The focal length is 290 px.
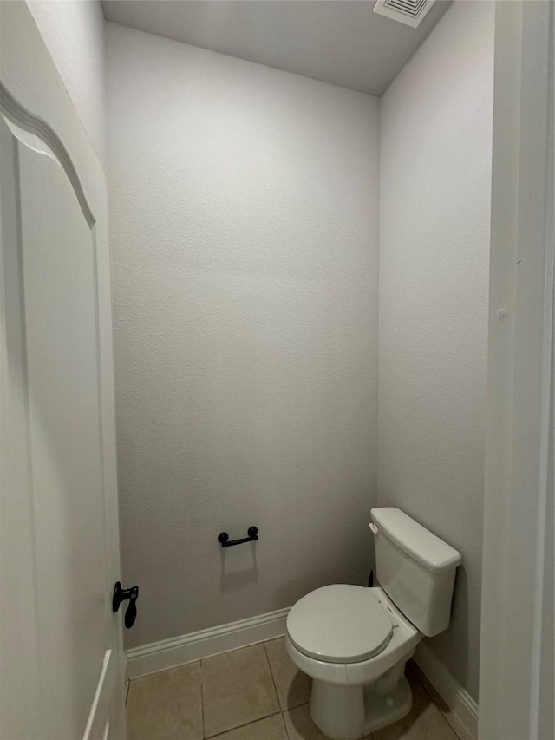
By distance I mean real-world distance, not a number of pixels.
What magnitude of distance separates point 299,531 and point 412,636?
58 cm

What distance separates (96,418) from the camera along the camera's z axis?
676 mm

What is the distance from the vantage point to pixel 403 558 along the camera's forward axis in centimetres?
118

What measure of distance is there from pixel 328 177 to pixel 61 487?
1.59 meters

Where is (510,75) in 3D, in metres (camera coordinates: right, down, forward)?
(0.26, -0.33, 0.33)

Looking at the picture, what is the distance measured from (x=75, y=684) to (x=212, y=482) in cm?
85

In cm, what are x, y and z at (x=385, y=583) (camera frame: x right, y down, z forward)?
(48, 94, 129)

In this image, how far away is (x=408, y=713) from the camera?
44.9 inches

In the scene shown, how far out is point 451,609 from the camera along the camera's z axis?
3.75 ft

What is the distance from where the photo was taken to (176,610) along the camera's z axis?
133 centimetres

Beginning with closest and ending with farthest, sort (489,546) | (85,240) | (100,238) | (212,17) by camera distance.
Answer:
1. (489,546)
2. (85,240)
3. (100,238)
4. (212,17)

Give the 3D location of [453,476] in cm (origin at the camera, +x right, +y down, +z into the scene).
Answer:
(68, 41, 114)

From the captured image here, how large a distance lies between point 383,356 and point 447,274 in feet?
1.60

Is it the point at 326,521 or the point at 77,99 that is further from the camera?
the point at 326,521

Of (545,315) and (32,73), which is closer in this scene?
(545,315)

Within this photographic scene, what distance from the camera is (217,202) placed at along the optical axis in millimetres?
1272

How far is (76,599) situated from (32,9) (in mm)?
1072

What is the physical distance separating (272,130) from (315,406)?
51.1 inches

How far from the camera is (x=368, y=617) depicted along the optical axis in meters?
1.14

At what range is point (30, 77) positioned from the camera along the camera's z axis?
381 millimetres

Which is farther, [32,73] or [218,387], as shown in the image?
[218,387]

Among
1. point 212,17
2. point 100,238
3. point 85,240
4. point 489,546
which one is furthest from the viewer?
point 212,17

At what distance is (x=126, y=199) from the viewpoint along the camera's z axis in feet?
3.84
